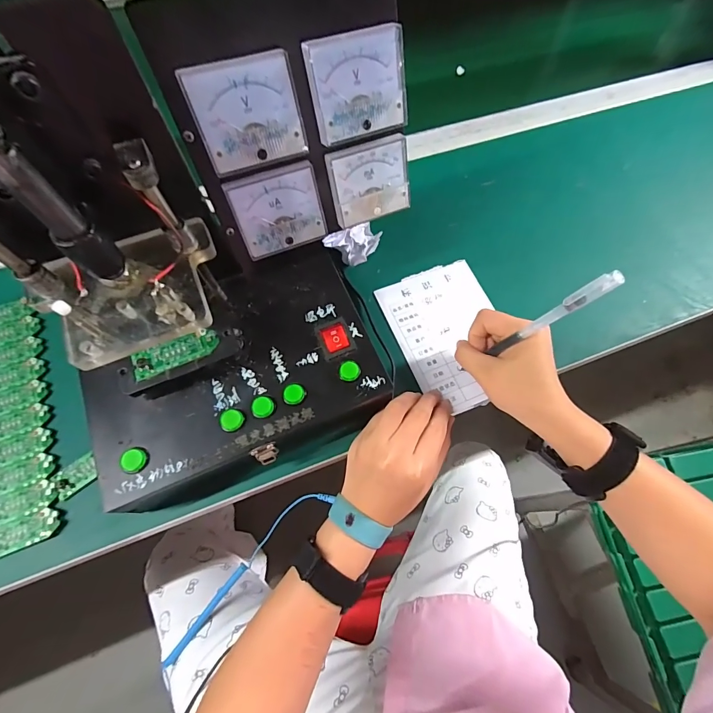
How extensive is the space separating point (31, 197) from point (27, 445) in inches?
9.49

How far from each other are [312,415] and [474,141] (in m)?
0.403

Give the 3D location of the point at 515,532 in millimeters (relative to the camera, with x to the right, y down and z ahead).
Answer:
(232, 253, 528)

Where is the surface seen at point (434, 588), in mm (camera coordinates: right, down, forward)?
(97, 283, 452)

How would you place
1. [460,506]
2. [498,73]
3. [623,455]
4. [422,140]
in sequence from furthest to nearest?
1. [498,73]
2. [460,506]
3. [422,140]
4. [623,455]

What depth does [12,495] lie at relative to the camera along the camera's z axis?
1.038 feet

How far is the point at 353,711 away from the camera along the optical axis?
375 millimetres

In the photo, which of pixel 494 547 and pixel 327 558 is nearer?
pixel 327 558

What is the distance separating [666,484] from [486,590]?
0.247 meters

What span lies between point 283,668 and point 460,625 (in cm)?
23.2

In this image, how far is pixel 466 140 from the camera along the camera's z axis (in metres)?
0.469

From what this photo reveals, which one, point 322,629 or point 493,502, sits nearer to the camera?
point 322,629

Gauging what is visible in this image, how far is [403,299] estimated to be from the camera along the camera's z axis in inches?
15.22

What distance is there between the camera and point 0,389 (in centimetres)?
35.0

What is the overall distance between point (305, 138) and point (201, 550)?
0.543 m

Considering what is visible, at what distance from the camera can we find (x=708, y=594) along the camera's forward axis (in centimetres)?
24.9

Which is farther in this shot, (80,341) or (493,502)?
(493,502)

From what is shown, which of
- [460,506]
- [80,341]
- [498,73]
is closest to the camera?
[80,341]

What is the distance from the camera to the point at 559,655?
80.1cm

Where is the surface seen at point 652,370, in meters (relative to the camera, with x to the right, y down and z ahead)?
(0.825, 0.039, 1.001)

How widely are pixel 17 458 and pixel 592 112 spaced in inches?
28.17

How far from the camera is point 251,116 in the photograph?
254 mm

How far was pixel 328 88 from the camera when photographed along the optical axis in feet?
0.850
